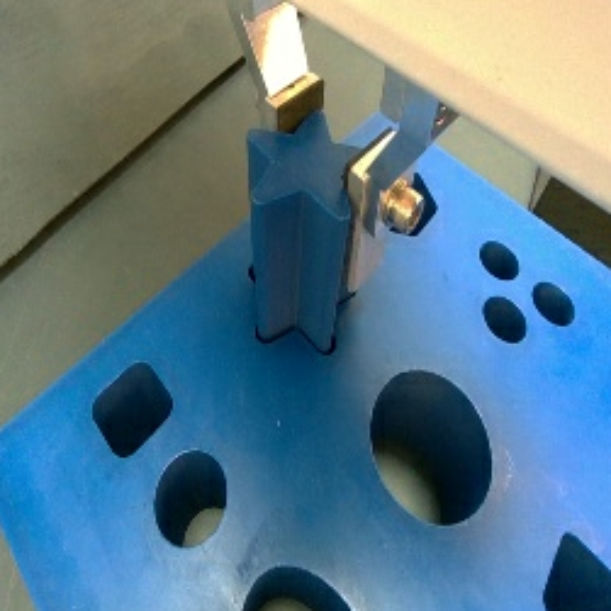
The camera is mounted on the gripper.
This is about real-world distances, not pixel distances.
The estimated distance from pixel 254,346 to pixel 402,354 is 5.9 centimeters.
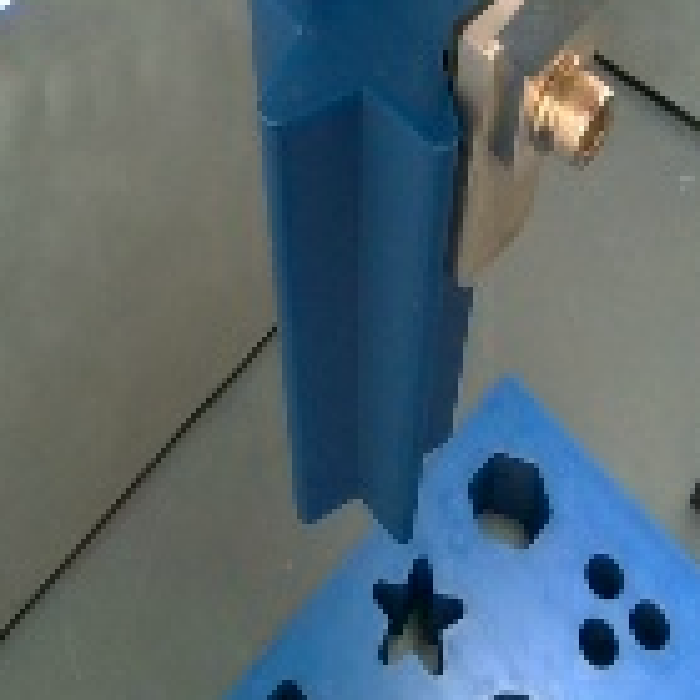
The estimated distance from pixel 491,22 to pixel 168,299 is 39.0 centimeters.
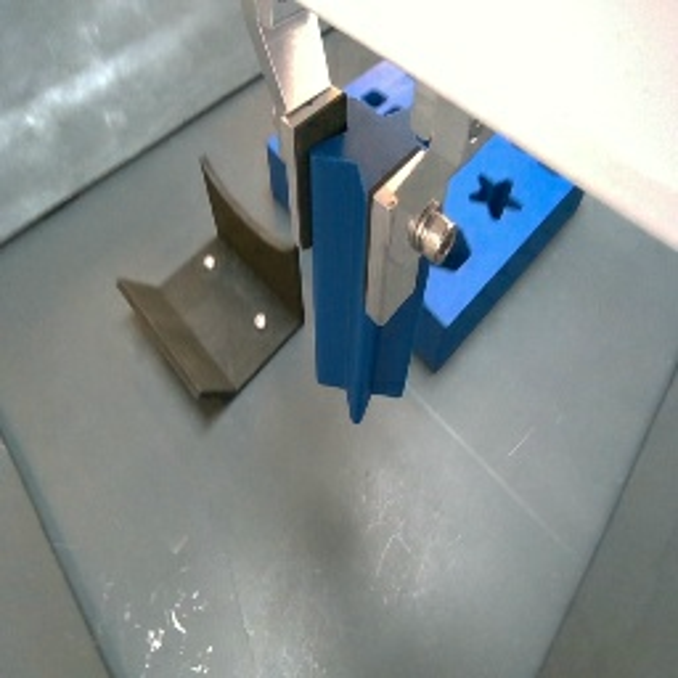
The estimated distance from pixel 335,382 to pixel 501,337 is 21.8 centimeters.
